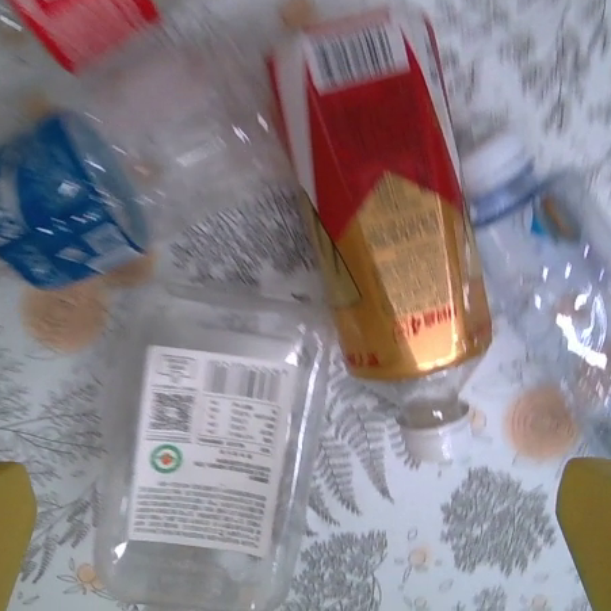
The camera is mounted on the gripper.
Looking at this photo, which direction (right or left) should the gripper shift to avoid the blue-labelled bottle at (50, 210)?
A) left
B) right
B) right
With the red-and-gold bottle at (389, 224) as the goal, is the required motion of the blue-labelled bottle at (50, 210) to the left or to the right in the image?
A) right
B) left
A) right
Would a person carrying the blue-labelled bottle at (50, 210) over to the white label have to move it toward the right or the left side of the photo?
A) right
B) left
A) right
